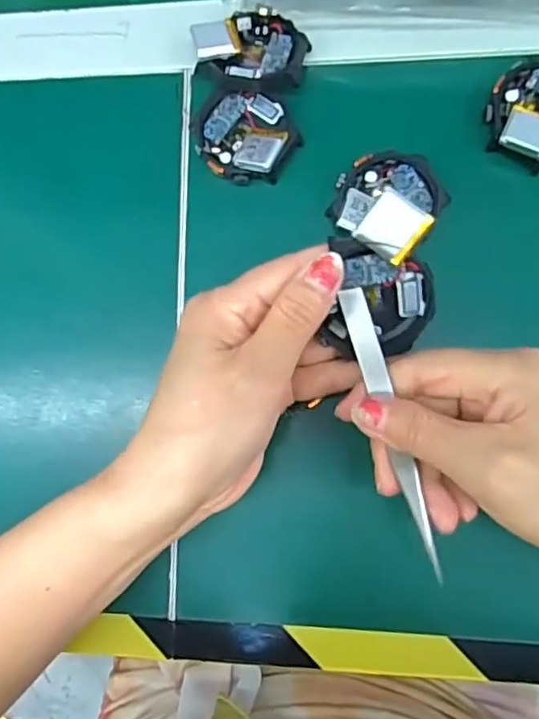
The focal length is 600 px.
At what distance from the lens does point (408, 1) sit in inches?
11.91

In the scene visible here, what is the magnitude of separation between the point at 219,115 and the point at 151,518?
204mm

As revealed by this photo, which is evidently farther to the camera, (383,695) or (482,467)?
(383,695)

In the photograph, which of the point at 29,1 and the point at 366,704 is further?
the point at 29,1

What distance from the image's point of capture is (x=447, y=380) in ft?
0.777

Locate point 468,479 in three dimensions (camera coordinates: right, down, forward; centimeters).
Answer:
(7.0, 4.2, 21.8)

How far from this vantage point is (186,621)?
0.963 feet

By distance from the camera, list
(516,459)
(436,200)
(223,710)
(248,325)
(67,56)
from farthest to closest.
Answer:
1. (223,710)
2. (67,56)
3. (436,200)
4. (248,325)
5. (516,459)

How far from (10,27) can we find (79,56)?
0.145 feet

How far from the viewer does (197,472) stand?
21.7 cm

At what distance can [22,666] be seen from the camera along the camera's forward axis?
0.257 metres

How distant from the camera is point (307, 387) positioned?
0.260 metres

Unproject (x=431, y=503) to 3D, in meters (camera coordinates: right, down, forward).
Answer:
(0.066, 0.059, 0.253)

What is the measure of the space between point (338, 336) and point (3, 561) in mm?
164

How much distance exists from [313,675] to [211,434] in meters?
0.281

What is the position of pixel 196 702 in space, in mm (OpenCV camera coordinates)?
(-49, 227, 402)

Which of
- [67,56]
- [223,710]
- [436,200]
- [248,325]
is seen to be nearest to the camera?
[248,325]

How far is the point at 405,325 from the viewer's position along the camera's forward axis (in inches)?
10.02

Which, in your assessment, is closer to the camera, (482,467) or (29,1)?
(482,467)

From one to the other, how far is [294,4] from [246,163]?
0.302 feet

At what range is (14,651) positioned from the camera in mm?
248

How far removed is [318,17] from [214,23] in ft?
0.176

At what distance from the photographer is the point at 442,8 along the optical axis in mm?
305
